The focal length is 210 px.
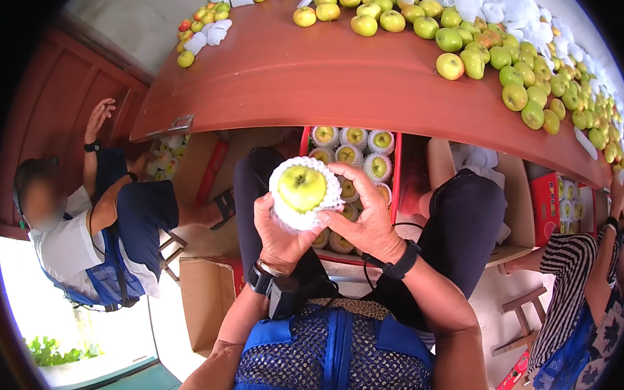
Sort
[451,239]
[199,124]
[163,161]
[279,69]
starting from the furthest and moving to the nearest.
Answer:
1. [163,161]
2. [199,124]
3. [279,69]
4. [451,239]

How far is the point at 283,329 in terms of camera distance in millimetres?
228

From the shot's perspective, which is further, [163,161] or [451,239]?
[163,161]

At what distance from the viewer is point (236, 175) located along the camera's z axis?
0.43 m

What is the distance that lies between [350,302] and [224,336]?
0.23m

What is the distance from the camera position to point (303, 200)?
253mm

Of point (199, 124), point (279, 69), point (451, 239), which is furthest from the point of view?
point (199, 124)

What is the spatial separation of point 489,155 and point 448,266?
526 mm

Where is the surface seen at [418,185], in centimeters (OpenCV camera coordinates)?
(35.2, -3.6, 64.4)

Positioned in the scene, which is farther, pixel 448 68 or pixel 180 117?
pixel 180 117

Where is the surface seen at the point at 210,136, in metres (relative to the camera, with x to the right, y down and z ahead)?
(-0.413, -0.240, 0.776)

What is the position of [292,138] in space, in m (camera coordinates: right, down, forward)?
(-0.072, -0.209, 0.773)

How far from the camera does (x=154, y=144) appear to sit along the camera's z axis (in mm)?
769

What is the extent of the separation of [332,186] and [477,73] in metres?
0.41

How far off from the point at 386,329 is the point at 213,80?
2.276 ft

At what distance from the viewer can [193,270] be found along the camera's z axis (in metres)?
0.66

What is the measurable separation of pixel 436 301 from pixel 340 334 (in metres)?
0.14

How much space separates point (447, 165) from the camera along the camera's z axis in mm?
485

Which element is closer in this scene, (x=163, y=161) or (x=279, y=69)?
(x=279, y=69)

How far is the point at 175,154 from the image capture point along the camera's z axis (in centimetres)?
74.3

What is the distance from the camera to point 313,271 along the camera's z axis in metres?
0.43

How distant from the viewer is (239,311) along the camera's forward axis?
283mm

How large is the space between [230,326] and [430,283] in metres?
0.31
